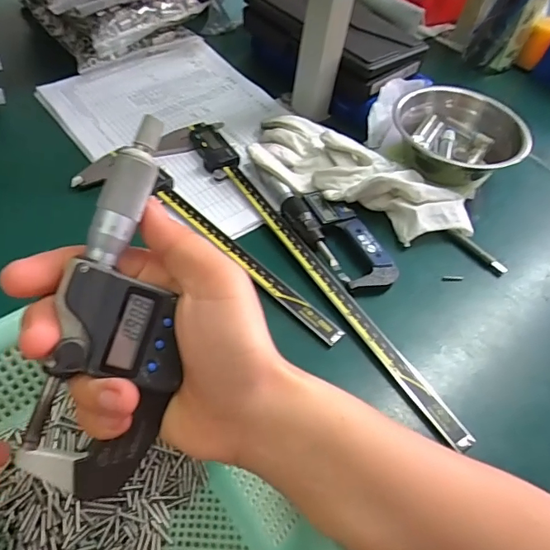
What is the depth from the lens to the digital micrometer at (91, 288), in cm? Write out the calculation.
Edge pixels: (161, 120), (67, 493)
Actual size across the view ≈ 15.5 cm
Size in pixels = √((161 − 67)² + (493 − 120)²) = 385 px
Focal length ≈ 480 px
Distance from the camera = focal length × actual size / size in pixels = 480 × 15.5 / 385 = 19.3 cm
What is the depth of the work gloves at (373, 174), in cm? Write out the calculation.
Edge pixels: (261, 131), (471, 235)
Actual size across the view ≈ 22.2 cm
Size in pixels = √((471 − 261)² + (235 − 131)²) = 234 px
Distance from the camera = focal length × actual size / size in pixels = 480 × 22.2 / 234 = 45.5 cm
